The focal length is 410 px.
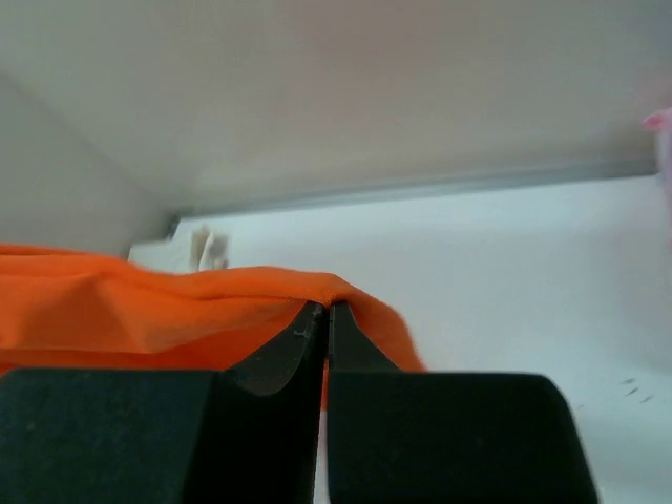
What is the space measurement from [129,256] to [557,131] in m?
0.840

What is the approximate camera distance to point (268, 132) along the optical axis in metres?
0.652

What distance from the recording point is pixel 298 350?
0.303 feet

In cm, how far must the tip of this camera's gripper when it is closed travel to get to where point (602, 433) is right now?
45.6

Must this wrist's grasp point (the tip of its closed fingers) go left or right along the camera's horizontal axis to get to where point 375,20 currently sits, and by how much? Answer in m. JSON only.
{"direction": "right", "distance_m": 0.040}

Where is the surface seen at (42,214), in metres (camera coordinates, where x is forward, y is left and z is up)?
(0.723, 0.538, 0.061)

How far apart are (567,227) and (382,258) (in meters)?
0.280

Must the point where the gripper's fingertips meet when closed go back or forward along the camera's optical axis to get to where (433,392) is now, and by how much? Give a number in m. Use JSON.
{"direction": "back", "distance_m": 0.116}

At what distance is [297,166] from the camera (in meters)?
0.713

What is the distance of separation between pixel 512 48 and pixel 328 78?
0.750 ft

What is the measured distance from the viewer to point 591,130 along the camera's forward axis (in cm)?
55.4

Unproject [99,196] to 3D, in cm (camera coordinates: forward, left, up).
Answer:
(82.4, 49.7, 10.5)

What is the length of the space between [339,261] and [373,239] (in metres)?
0.069

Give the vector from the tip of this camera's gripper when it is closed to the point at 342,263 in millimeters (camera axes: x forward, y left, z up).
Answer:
(562, -1, -5)

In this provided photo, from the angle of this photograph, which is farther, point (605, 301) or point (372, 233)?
point (372, 233)

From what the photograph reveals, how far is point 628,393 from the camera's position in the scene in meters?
0.460

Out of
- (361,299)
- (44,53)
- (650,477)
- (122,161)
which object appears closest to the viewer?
(361,299)

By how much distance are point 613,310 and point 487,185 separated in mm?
264

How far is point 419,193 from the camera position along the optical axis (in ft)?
2.351

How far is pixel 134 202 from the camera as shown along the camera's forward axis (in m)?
0.893

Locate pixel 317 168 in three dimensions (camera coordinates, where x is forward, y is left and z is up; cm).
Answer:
(71.1, 4.8, 13.8)

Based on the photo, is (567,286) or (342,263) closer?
(567,286)

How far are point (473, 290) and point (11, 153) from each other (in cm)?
78.1

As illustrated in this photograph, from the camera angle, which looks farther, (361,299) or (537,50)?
(537,50)

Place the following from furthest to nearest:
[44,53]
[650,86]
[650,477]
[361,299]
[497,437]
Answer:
[44,53] > [650,86] > [650,477] > [361,299] > [497,437]

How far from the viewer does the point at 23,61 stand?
1.974 ft

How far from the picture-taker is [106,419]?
3.2 centimetres
